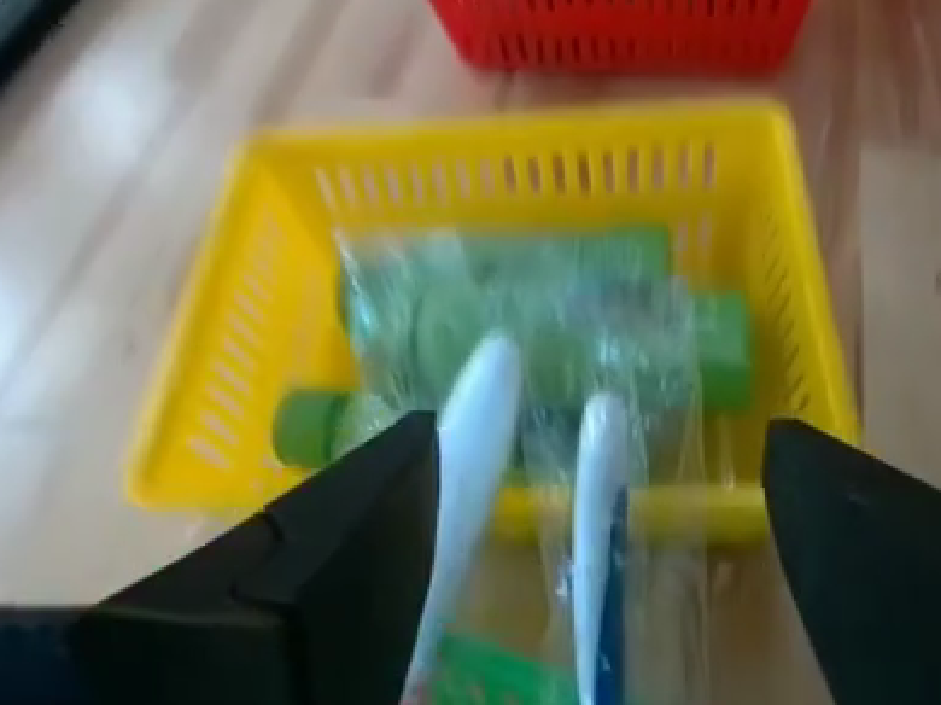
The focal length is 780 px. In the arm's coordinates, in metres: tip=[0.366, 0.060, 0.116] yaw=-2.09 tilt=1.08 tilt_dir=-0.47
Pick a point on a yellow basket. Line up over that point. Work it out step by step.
Yellow basket: at (244, 324)
Spot straight below the gripper: (627, 694)
Gap right in the image ~ -0.095 m
Gap up in the image ~ 0.083 m
Image right, in the arm's axes = (cos(yaw), sin(yaw)) = (cos(-2.09), sin(-2.09)) = (-0.496, -0.868)
Image up, in the arm's axes = (-sin(yaw), cos(yaw)) = (0.868, -0.496)
Move = gap right * image right + gap up * image up = -0.095 * (-0.496, -0.868) + 0.083 * (0.868, -0.496) = (0.119, 0.041) m
Target = tip + move = (0.366, 0.060) + (0.119, 0.041) = (0.485, 0.101) m
Distance to move = sqrt(0.119**2 + 0.041**2) = 0.126 m
Lined up before the move (within 0.02 m)? 0.126 >= 0.02, so no
